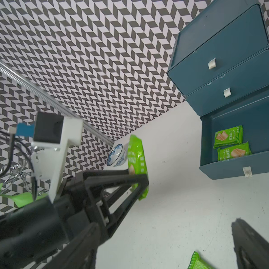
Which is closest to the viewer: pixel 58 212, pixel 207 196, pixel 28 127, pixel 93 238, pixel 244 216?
pixel 93 238

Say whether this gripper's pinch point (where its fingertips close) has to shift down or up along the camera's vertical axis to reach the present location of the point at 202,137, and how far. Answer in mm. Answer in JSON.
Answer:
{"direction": "up", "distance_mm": 46}

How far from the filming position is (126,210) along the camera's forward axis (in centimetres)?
18.0

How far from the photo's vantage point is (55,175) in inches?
6.44

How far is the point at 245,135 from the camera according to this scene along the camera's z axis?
12.89 inches

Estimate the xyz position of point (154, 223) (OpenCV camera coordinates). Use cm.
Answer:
(5.4, 22.4, 39.2)

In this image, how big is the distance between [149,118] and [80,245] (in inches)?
29.37

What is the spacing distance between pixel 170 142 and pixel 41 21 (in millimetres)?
619

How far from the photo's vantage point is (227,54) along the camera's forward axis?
0.271 m

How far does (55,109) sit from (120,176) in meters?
0.824

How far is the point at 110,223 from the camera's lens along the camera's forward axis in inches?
6.49

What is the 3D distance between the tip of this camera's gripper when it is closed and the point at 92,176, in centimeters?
10.5

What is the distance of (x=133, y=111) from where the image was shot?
80.4 cm

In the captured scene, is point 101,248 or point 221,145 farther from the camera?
point 101,248

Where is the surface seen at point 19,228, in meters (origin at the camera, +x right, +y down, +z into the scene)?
(-0.111, 0.086, 0.159)

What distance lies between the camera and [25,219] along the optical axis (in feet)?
0.529

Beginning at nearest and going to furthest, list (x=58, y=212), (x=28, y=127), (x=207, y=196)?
(x=58, y=212)
(x=28, y=127)
(x=207, y=196)

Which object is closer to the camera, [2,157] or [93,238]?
[93,238]

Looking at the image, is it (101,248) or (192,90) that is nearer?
(192,90)

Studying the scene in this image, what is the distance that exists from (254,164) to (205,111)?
17.8cm

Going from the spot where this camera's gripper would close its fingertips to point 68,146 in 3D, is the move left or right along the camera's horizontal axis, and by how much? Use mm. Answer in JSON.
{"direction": "left", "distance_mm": 88}

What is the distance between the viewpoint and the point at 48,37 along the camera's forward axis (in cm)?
64.0

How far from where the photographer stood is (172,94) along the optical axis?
2.165 ft

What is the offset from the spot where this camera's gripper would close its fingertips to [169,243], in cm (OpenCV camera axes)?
(6.6, 18.0, 24.0)

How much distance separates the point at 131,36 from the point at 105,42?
0.104 meters

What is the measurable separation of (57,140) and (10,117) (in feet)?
2.490

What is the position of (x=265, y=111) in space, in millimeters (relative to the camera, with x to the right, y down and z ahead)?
(307, -51, 318)
